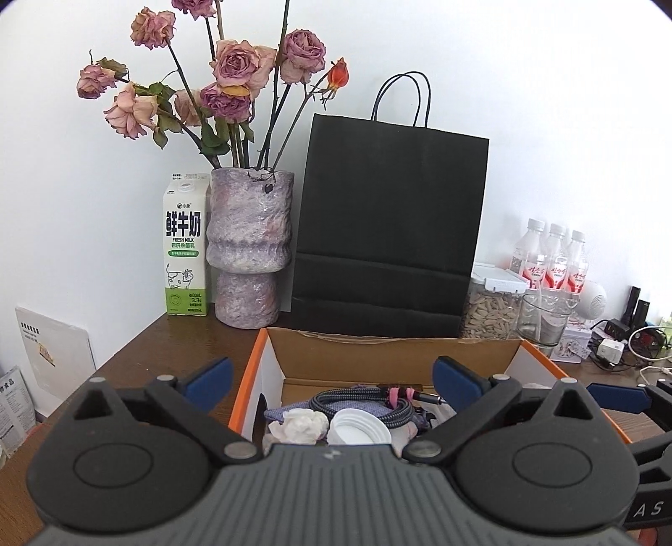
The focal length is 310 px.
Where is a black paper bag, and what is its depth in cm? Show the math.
Location: (393, 200)
Opposite edges: (299, 219), (476, 241)
Apparent span = sqrt((476 - 299)**2 + (241 - 219)**2) = 178 px
True span ~ 24.9 cm
Depth = focal length * true span / apparent span = 310 * 24.9 / 178 = 43.4 cm
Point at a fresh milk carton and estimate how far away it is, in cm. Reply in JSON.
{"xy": [187, 194], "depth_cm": 43.2}
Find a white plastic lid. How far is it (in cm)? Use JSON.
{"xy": [498, 279], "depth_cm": 42.4}
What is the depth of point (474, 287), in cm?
43.5
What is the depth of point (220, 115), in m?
0.316
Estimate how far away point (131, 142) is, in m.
0.493
